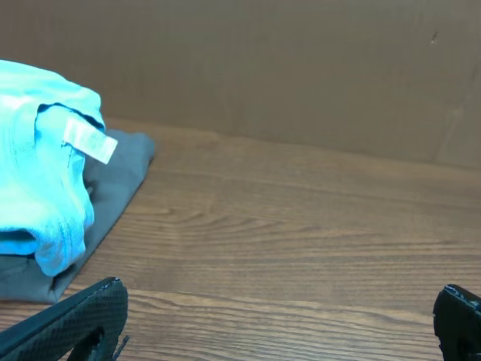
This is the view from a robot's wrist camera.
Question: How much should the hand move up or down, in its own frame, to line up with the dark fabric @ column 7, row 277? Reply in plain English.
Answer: Move 10.4 cm down.

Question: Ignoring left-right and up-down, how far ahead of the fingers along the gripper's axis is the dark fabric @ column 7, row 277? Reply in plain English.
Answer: Estimated 11.9 cm.

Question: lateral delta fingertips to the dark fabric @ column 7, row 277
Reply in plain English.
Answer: About 21.3 cm left.

